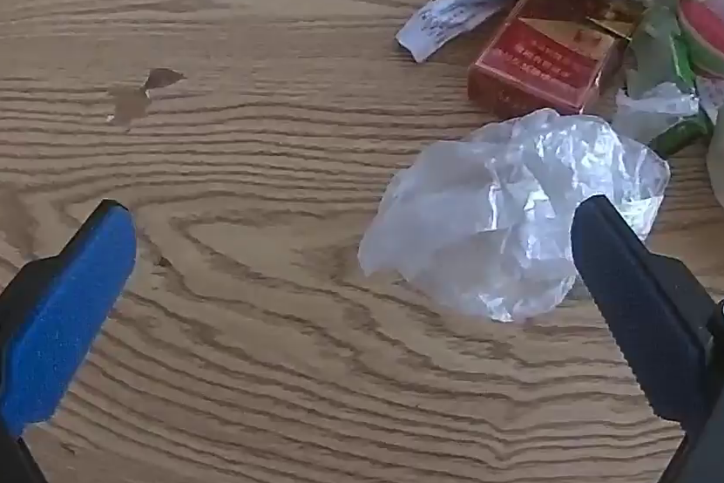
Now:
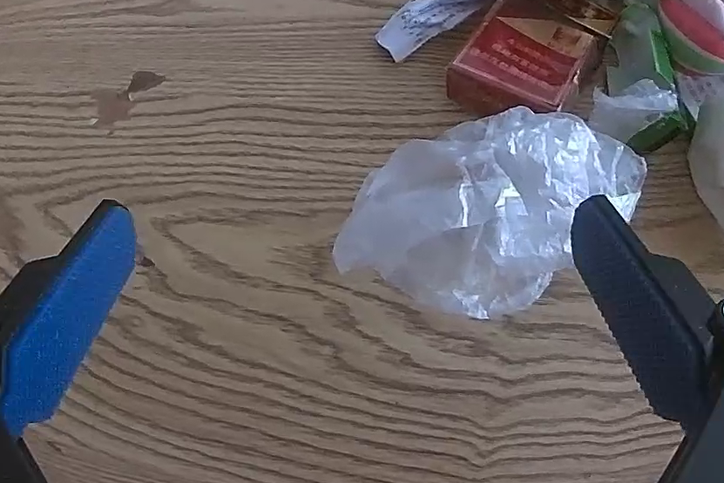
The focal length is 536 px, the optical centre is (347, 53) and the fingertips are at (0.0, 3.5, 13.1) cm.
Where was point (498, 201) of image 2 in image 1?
[527, 204]
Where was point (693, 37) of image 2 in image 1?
[712, 41]
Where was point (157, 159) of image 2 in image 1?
[175, 158]
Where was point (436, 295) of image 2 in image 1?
[460, 297]
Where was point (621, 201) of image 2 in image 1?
[645, 205]
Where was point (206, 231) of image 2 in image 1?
[224, 231]
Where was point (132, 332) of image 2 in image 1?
[149, 333]
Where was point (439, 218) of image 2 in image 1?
[467, 221]
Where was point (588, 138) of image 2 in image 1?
[613, 141]
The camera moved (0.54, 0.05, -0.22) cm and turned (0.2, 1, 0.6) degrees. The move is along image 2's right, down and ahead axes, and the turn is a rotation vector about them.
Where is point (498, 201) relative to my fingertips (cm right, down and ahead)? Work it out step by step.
Same point in image 1: (527, 204)
Lens distortion: too large to triangulate
Depth by eye ~ 14.5 cm
Right of the camera ~ 4.3 cm
Down from the camera ~ 4.2 cm
Offset = (right, down, depth) - fingertips = (4.3, 4.2, 14.5) - (0.0, 3.5, 13.1) = (4.3, 0.7, 1.4) cm
Is that point where the fingertips would close? maybe
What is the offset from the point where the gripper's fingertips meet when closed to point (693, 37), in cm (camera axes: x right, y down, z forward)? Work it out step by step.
Same point in image 1: (712, 41)
Lens distortion: too large to triangulate
Depth by eye ~ 22.9 cm
Right of the camera ~ 17.4 cm
Down from the camera ~ -0.8 cm
Offset = (right, down, depth) - fingertips = (17.4, -0.8, 22.9) - (0.0, 3.5, 13.1) = (17.4, -4.3, 9.8) cm
Is that point where the fingertips would close? no
